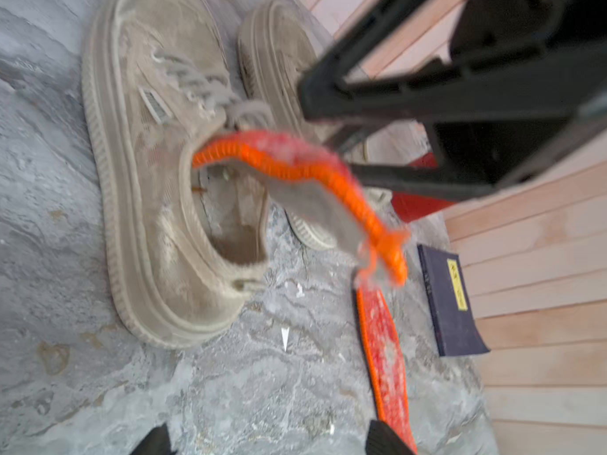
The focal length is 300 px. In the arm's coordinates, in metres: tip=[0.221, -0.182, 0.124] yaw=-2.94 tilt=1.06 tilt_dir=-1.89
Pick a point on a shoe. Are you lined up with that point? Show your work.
Shoe: at (184, 220)
Going straight down, the gripper lands at: (143, 418)
Offset right in the picture: about -0.020 m (as if seen from straight overhead; perspective puts the point's pixel right of the landing spot)
Offset up in the picture: about 0.084 m
Picture right, in the arm's axes = (cos(yaw), sin(yaw)) = (cos(-2.94), sin(-2.94)) = (-0.980, -0.200)
Picture up, in the arm's axes = (-sin(yaw), cos(yaw)) = (0.200, -0.980)
Move = offset right * picture right + offset up * picture up = -0.020 * (-0.980, -0.200) + 0.084 * (0.200, -0.980) = (0.036, -0.078) m
Goal = tip + move = (0.221, -0.182) + (0.036, -0.078) = (0.257, -0.260) m
Length of the move = sqrt(0.036^2 + (-0.078)^2) = 0.086 m
Lined up (within 0.02 m)? 0.086 >= 0.02, so no
